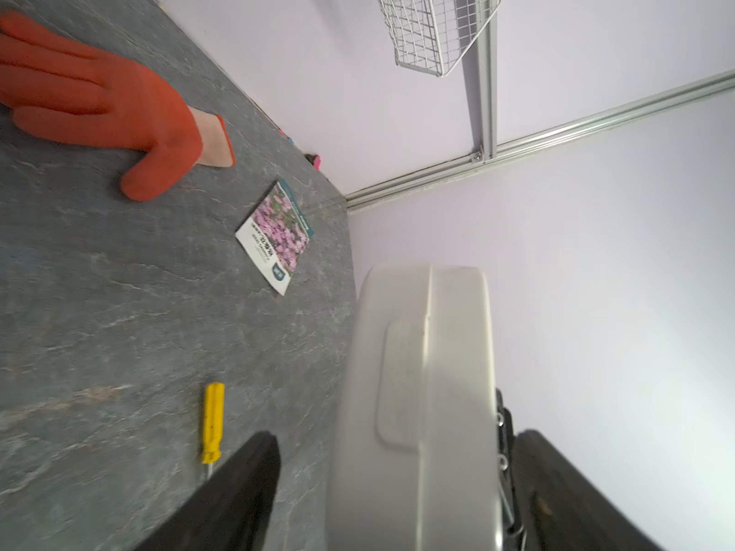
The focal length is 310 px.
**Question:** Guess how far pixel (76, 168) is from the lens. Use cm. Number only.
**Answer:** 27.2

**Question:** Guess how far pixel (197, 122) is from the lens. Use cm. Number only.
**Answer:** 39.4

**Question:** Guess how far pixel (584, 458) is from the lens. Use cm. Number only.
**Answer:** 57.0

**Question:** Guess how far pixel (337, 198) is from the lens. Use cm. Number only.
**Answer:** 78.9

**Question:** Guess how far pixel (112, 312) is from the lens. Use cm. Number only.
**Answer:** 27.4

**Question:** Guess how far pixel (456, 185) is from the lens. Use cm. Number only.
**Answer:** 79.4

